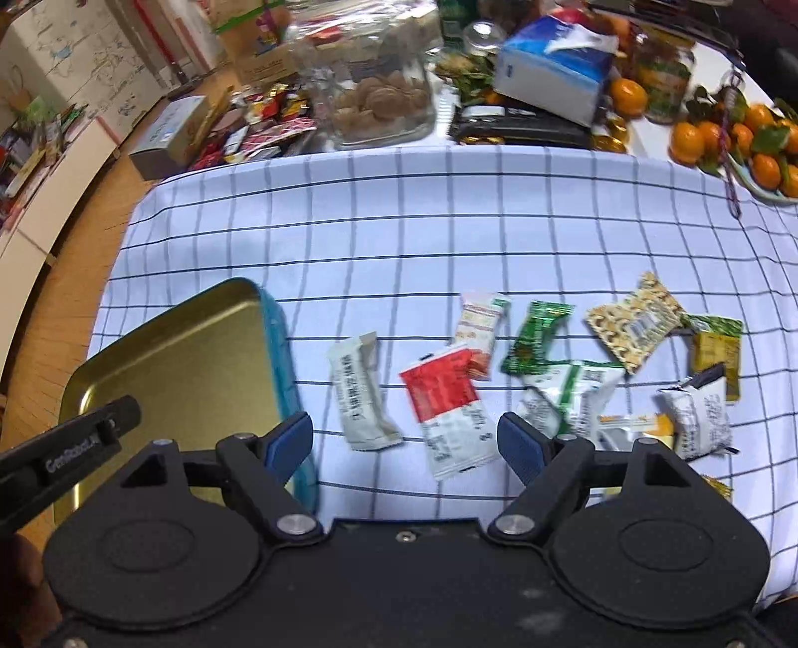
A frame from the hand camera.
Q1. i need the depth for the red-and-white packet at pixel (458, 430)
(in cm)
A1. 21.8

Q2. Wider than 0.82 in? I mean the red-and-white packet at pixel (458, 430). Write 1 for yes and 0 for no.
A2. 1

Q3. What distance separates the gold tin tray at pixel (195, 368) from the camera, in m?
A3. 0.293

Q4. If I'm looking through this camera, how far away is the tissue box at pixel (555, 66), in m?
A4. 0.254

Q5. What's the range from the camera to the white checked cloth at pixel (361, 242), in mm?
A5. 305

